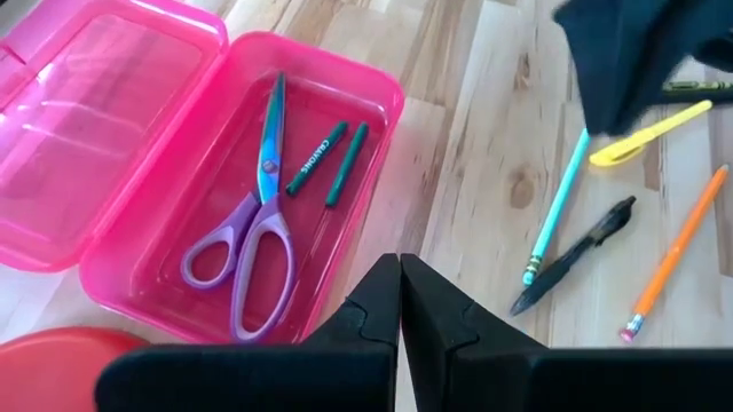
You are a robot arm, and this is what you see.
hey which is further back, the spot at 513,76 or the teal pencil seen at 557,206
The spot at 513,76
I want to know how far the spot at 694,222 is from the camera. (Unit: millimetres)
297mm
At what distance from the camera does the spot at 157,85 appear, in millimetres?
308mm
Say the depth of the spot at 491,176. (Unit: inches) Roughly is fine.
12in
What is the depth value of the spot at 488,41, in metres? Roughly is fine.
0.36m
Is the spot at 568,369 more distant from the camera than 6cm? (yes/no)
No
